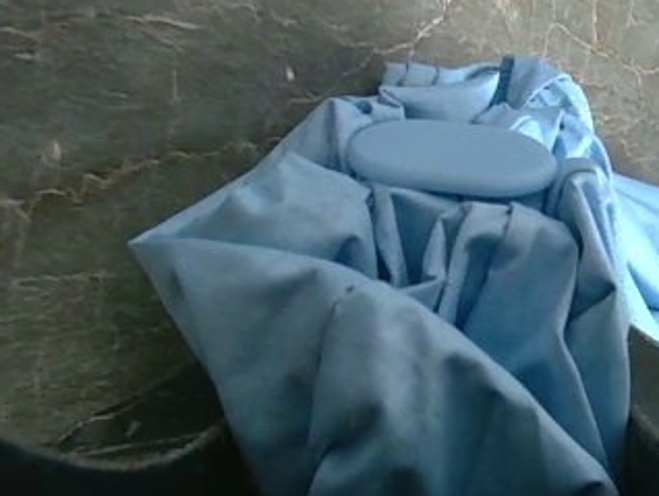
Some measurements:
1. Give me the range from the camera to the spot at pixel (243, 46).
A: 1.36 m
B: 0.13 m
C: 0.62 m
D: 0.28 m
B
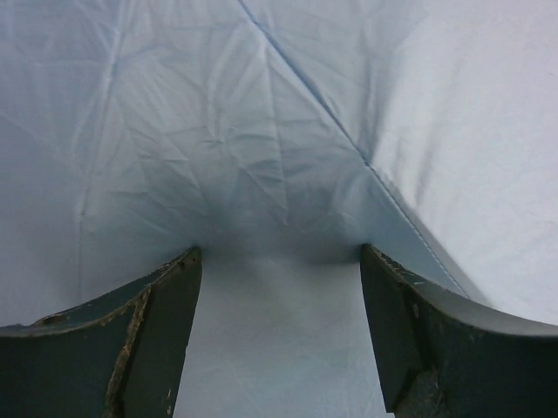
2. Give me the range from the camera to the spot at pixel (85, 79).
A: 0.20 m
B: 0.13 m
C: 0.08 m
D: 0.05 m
B
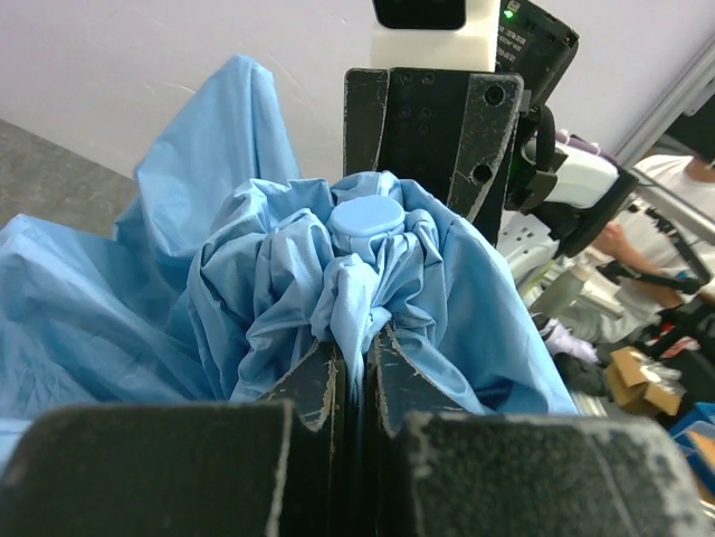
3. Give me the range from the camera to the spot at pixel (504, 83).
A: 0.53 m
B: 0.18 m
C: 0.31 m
B
